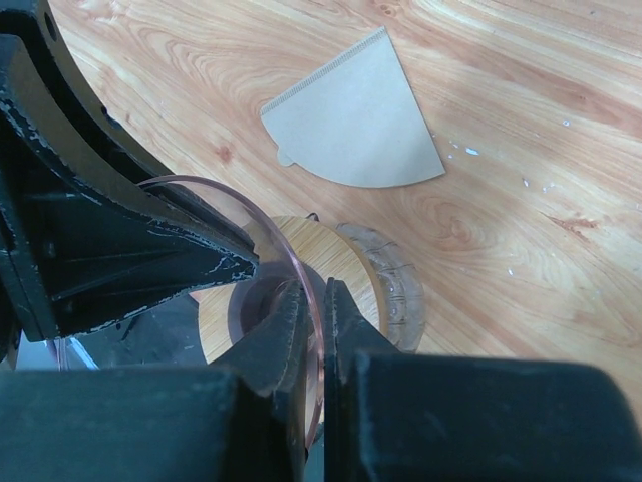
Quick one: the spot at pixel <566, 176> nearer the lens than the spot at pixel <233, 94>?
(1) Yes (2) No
(1)
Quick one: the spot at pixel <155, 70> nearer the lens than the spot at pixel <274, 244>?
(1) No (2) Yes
(1)
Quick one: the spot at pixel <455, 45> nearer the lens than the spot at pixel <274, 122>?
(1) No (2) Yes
(2)
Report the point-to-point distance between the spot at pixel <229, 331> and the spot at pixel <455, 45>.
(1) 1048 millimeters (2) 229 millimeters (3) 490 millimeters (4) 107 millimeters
(2)
